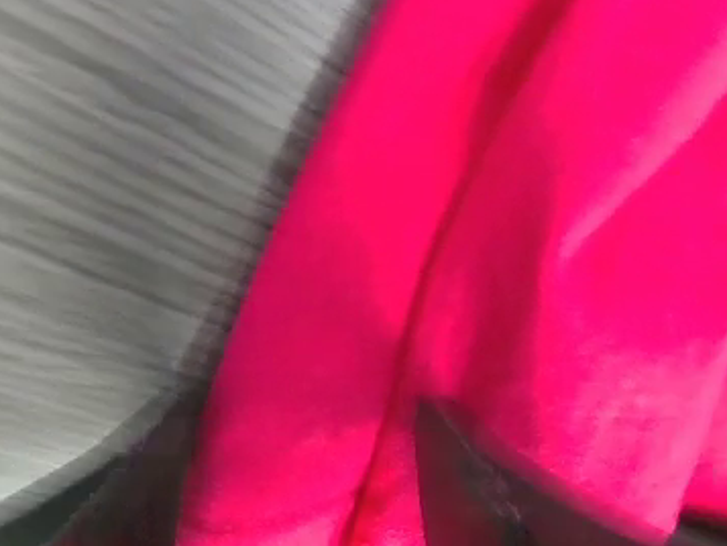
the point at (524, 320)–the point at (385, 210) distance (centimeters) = 3.4
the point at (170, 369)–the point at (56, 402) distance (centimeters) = 2.1
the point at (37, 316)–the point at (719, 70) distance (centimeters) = 12.8
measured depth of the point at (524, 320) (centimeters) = 15.0
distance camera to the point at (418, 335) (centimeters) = 15.1
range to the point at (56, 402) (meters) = 0.140
